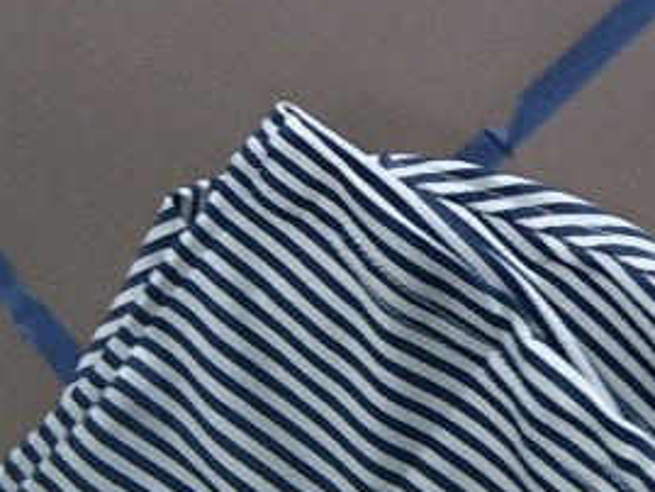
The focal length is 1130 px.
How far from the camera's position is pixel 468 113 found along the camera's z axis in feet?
0.96

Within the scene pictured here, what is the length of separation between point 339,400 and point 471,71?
0.09 metres

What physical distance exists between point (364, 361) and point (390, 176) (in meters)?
0.05

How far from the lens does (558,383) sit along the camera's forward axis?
267mm

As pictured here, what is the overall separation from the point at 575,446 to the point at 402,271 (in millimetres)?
60

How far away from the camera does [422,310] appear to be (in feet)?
0.92

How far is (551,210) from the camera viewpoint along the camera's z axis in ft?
0.92

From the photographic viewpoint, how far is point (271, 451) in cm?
29.2

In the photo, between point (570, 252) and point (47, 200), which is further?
point (47, 200)

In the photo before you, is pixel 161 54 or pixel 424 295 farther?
pixel 161 54

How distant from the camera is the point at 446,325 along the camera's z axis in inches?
10.92

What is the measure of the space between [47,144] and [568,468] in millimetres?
170

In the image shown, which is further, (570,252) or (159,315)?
(159,315)

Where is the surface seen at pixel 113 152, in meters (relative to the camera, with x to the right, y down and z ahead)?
(-0.058, -0.026, 0.324)

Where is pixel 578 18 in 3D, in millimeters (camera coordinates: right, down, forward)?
(65, -60, 288)

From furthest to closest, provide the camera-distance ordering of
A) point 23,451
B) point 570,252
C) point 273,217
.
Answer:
point 23,451, point 273,217, point 570,252

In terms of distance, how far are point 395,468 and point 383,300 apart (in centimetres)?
4.2

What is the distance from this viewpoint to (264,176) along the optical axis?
297mm

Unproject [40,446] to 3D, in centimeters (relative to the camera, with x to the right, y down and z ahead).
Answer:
(-7.4, 5.3, 31.4)

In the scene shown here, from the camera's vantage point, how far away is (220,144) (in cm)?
31.4

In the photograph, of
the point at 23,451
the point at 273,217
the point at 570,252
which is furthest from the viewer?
the point at 23,451

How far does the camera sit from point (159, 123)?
321 mm

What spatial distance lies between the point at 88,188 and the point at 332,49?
7.8cm
